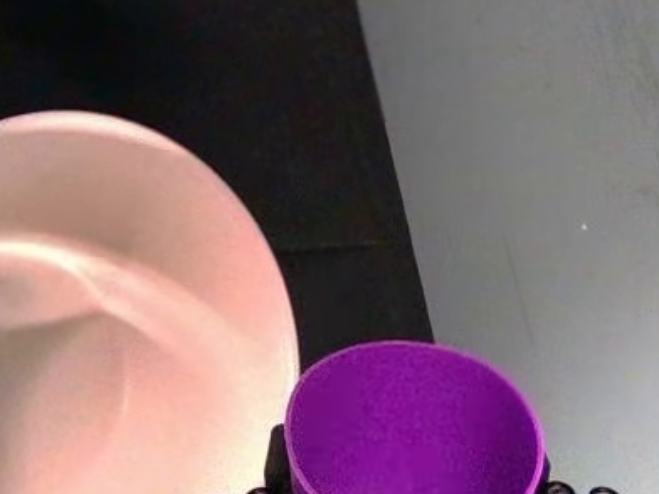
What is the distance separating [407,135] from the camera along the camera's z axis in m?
0.81

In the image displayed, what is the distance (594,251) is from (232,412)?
1.800 ft

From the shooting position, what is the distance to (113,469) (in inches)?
9.35

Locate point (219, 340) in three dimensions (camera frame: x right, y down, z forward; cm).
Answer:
(-4.0, 3.4, 24.5)

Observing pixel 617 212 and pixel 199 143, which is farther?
pixel 617 212

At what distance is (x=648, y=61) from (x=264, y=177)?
476mm

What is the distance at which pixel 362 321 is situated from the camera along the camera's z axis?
402 mm

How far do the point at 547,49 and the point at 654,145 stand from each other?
0.16 metres

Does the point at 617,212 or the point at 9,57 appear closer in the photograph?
the point at 9,57

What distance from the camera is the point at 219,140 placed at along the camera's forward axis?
35.0cm

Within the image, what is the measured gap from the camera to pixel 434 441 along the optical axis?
164mm

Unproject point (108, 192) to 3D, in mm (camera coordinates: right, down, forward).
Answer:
(-73, -18, 221)

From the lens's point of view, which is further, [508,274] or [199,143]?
[508,274]

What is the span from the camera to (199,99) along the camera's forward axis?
0.34 m

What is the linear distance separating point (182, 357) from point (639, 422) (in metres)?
0.57

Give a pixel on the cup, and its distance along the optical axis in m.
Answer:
[407, 439], 0.165 m

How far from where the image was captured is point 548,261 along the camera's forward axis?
71.1cm

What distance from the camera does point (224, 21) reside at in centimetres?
37.4
